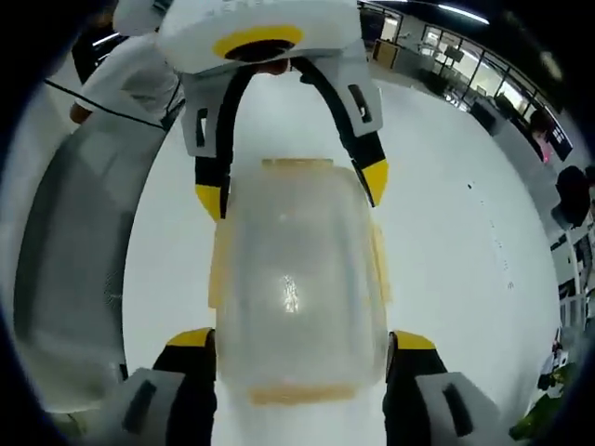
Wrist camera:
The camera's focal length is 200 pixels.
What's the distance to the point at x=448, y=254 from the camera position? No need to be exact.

21 centimeters

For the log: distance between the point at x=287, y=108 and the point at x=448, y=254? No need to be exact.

38 centimeters

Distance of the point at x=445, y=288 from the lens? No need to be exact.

19 centimeters

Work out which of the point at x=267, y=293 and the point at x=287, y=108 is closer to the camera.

the point at x=267, y=293

